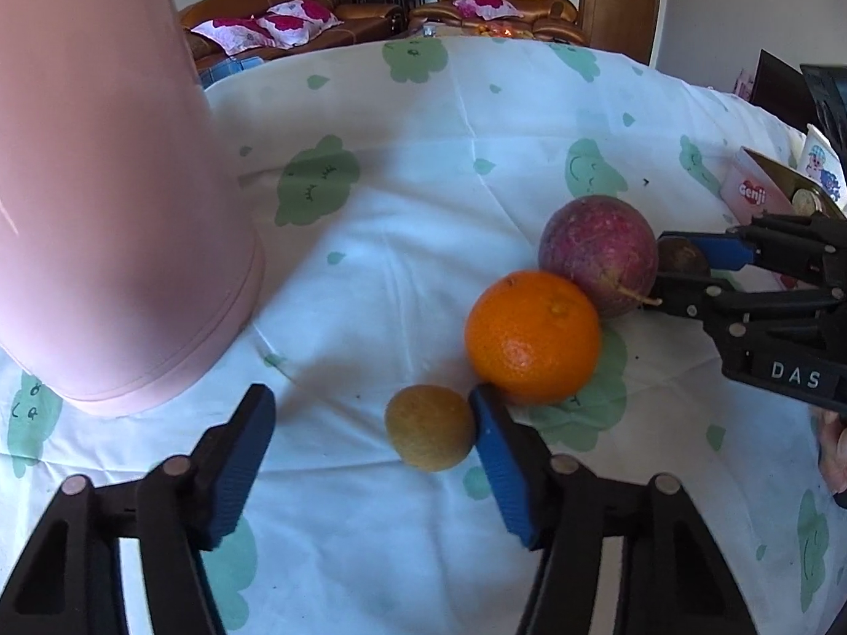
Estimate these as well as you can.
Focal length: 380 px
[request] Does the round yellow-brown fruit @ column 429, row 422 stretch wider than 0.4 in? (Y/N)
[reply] Y
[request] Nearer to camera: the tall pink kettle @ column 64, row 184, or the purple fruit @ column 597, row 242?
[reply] Going with the tall pink kettle.
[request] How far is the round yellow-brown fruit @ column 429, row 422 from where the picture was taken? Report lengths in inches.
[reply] Approximately 4 in.
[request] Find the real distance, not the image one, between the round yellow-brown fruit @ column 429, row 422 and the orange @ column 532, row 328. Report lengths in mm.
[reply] The distance is about 40 mm.
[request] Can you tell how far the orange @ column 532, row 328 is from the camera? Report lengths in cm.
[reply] Estimated at 10 cm.
